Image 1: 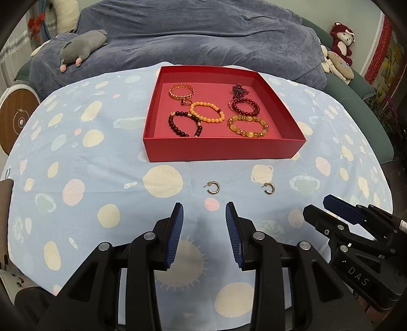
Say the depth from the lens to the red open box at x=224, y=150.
21.1 cm.
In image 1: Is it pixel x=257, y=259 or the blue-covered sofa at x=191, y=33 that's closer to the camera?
Pixel x=257, y=259.
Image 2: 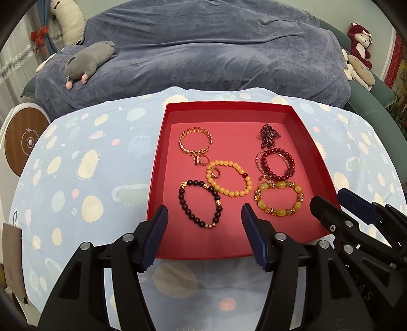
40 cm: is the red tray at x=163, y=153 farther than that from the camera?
No.
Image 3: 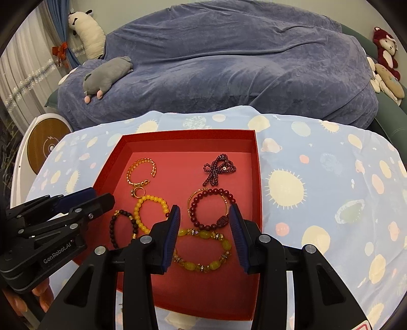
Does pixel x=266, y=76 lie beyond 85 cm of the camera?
No.
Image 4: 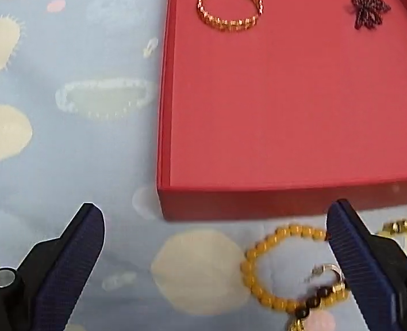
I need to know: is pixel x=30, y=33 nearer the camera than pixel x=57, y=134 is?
No.
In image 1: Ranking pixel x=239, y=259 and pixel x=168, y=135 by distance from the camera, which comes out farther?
Pixel x=168, y=135.
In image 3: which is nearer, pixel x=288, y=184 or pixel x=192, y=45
Pixel x=288, y=184.
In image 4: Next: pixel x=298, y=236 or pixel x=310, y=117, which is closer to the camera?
Pixel x=298, y=236.
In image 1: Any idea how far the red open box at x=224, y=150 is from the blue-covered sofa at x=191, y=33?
115.5 cm.
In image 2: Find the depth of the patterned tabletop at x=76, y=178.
22.7 cm.
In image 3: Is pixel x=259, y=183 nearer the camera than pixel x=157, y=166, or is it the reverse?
Pixel x=259, y=183.
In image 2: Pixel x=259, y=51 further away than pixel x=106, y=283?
Yes.
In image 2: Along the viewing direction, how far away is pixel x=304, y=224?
18.2 cm.
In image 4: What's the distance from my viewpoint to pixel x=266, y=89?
24.4 cm.
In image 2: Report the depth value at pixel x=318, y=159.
19.4 cm.
